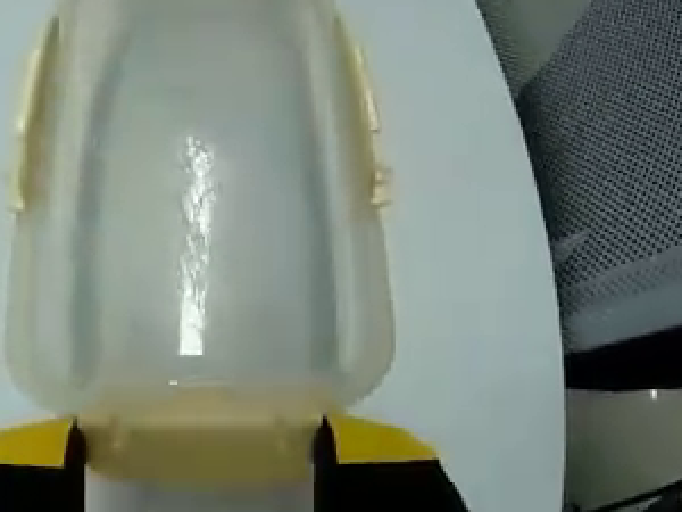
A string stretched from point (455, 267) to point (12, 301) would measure 0.200 metres.
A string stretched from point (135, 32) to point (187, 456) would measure 0.183 metres.
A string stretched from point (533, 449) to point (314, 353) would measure 0.128 metres.
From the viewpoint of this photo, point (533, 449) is 0.214 metres away.
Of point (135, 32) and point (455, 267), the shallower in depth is point (135, 32).
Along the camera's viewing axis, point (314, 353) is 0.185 metres out.
